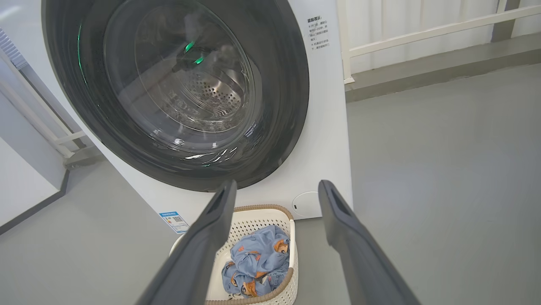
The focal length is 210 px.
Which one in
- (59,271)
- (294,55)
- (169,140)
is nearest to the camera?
(294,55)

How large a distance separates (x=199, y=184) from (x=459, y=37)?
4.713 feet

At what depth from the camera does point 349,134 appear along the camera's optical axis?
2.802 feet

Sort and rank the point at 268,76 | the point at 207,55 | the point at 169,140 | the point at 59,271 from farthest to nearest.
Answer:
the point at 59,271 > the point at 169,140 > the point at 207,55 > the point at 268,76

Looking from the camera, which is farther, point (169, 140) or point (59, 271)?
point (59, 271)

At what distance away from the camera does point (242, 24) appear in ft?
0.971

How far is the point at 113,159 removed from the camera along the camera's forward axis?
1.638ft

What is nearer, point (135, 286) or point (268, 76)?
point (268, 76)

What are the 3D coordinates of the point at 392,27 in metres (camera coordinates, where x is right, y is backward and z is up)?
(0.592, -0.981, 0.599)

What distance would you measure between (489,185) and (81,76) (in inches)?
37.30

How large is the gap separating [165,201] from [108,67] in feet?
1.157

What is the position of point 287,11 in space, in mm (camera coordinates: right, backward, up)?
(23, -263, 179)

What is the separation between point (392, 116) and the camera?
87.4 cm

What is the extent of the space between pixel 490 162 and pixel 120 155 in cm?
96.1

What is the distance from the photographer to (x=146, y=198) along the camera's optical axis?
57.4cm

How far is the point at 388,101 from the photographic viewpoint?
969 mm

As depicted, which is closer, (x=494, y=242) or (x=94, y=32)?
(x=94, y=32)

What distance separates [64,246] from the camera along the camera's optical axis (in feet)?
2.636

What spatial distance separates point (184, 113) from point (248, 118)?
155 millimetres

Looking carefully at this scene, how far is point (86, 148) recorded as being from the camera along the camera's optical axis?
1472 mm

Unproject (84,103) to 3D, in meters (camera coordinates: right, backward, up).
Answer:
(-0.358, -0.392, 0.094)

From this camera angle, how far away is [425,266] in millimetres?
417

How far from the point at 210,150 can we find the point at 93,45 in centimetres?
27.3
